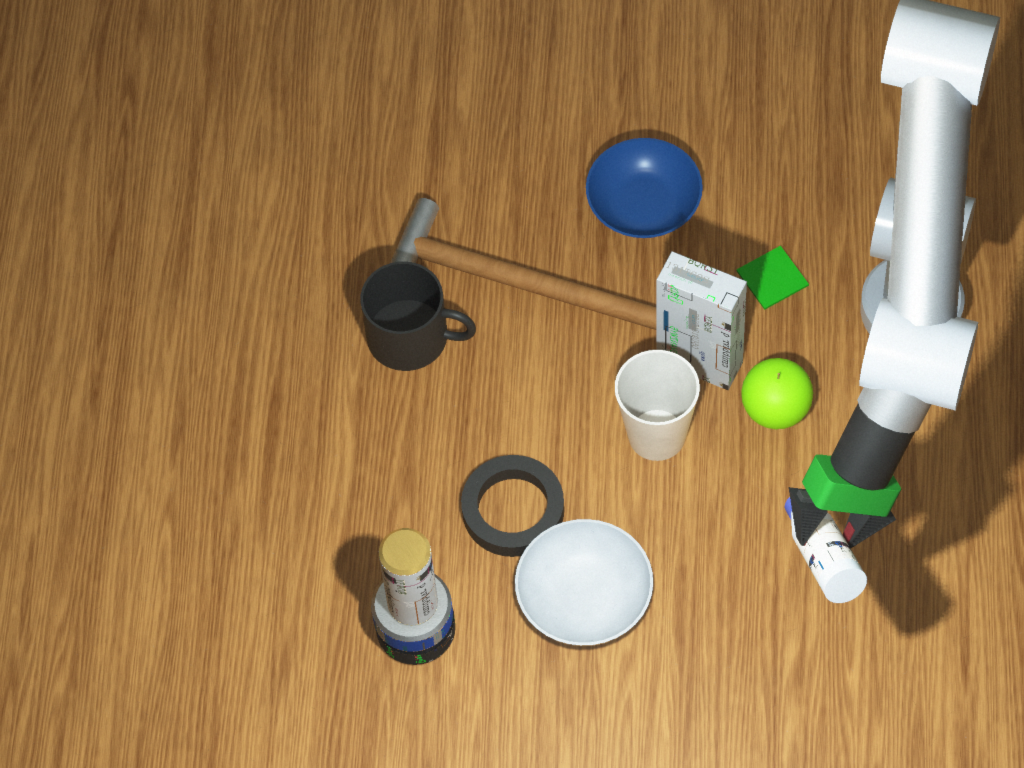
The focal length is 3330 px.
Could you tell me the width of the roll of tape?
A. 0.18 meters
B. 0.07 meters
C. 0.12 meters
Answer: C
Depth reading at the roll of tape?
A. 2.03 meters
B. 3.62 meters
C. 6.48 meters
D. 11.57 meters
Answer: B
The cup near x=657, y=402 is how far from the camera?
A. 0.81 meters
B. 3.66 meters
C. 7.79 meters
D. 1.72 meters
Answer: B
